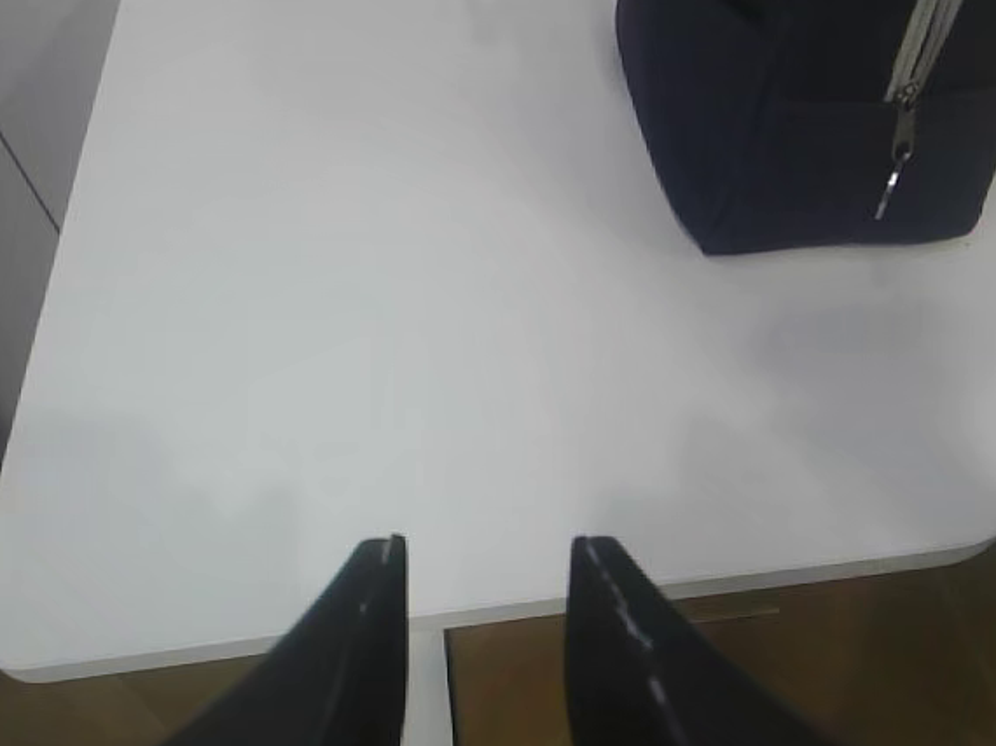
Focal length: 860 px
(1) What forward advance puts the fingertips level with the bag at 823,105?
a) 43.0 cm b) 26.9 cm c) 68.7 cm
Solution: b)
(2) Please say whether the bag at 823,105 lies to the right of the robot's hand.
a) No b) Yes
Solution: b)
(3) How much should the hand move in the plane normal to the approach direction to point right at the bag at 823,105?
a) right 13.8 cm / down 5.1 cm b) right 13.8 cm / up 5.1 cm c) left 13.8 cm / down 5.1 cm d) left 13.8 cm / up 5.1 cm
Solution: b)
